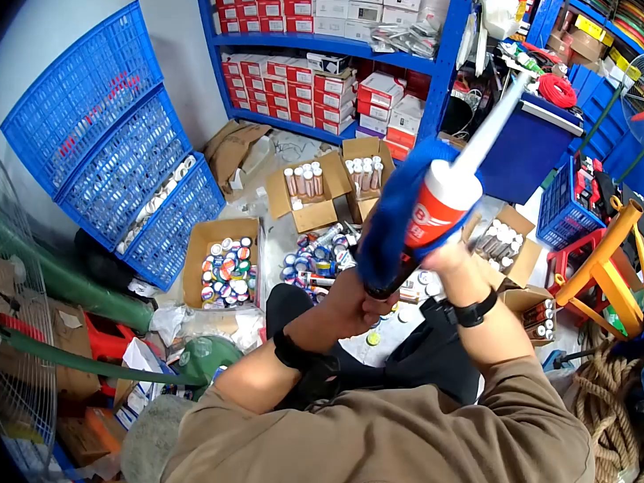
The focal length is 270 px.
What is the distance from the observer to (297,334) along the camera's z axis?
0.357 metres

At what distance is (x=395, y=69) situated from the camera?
132.3 centimetres

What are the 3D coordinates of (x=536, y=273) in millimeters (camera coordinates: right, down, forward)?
(1349, 214, 1330)

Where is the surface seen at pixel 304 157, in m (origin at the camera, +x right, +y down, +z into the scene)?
(-0.135, -0.577, 1.826)

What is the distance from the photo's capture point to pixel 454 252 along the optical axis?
0.251 m

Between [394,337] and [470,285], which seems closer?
[470,285]

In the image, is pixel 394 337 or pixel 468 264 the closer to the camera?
pixel 468 264

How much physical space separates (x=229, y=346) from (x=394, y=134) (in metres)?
1.394

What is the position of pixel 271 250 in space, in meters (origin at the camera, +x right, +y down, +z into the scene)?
(-0.277, 0.049, 1.469)

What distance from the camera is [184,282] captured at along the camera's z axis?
120.5 centimetres

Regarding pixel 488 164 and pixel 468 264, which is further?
pixel 488 164

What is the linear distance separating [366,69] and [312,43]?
21.14 inches

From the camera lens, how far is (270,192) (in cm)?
147.0

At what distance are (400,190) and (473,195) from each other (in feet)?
0.201

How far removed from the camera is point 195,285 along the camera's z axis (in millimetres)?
1275

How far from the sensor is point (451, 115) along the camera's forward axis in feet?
6.100

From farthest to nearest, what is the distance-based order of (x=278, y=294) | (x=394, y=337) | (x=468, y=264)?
(x=394, y=337) > (x=278, y=294) > (x=468, y=264)

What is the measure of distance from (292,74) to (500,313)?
1580 millimetres

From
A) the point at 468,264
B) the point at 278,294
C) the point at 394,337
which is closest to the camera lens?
the point at 468,264

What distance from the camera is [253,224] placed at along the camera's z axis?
1.458 metres

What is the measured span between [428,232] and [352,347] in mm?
1089

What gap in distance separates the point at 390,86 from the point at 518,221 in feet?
3.309

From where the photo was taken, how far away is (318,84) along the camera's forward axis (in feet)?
4.344
